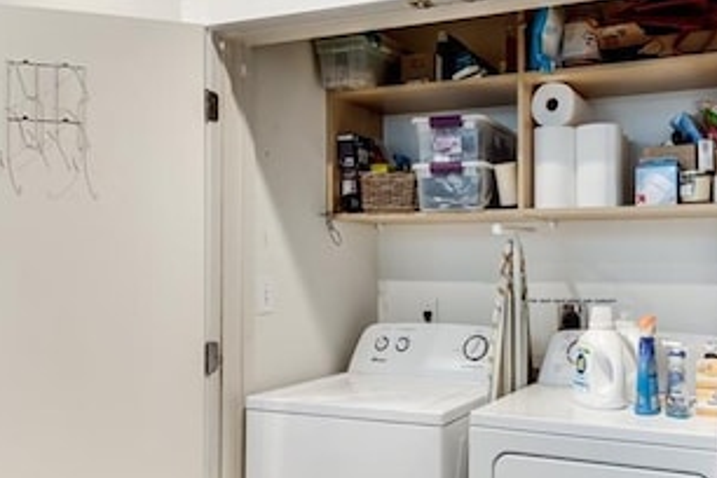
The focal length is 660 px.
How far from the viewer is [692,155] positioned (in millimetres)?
1863

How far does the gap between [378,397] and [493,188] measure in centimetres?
79

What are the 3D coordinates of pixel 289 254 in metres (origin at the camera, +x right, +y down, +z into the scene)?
(-0.21, 0.05, 2.35)

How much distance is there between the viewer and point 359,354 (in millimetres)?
2543

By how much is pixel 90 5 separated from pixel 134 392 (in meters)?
1.29

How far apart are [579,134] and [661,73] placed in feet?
1.03

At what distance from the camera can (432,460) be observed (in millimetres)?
1838

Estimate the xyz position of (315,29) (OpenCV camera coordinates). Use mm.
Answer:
(-109, -616, 2019)

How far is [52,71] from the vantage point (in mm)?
2046

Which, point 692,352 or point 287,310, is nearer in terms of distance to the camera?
point 692,352

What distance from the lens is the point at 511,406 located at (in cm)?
183

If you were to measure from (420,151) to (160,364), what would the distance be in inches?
43.2

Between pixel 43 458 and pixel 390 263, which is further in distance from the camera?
pixel 390 263

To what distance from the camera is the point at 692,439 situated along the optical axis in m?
1.43

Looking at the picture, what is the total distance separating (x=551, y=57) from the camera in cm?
205

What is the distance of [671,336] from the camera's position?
6.75 feet

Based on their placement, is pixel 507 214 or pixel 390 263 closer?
pixel 507 214

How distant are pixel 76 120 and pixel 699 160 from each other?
1.78 m

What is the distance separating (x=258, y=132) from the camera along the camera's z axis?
226 cm

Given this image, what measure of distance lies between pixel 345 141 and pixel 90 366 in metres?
1.09

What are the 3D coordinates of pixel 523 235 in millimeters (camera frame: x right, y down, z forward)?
(619, -13, 2393)
